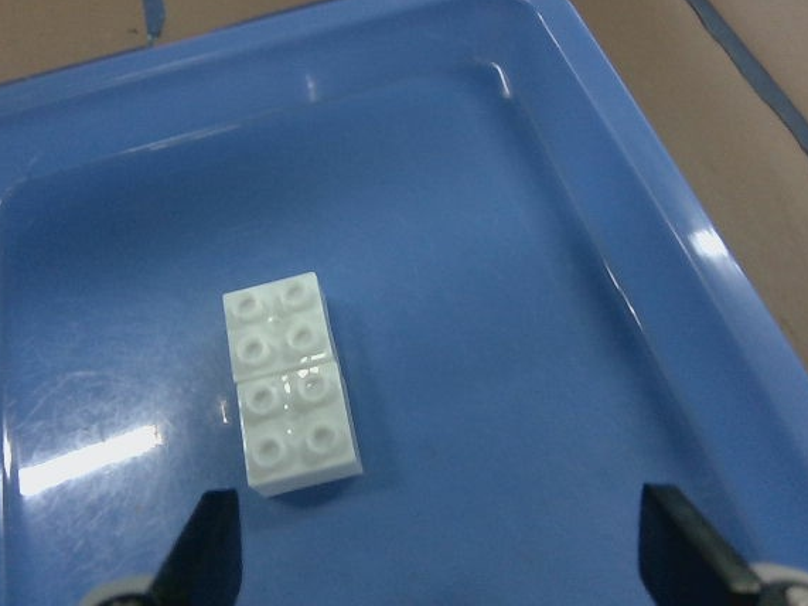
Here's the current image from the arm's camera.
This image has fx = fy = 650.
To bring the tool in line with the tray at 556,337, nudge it right.
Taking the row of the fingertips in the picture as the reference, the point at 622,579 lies below it.
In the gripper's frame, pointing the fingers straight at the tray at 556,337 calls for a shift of 1.8 inches right and 1.1 inches up.
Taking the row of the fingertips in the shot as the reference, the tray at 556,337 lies above it.
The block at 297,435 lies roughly 2.1 inches from the fingertips.
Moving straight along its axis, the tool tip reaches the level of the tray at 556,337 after 2.6 inches.
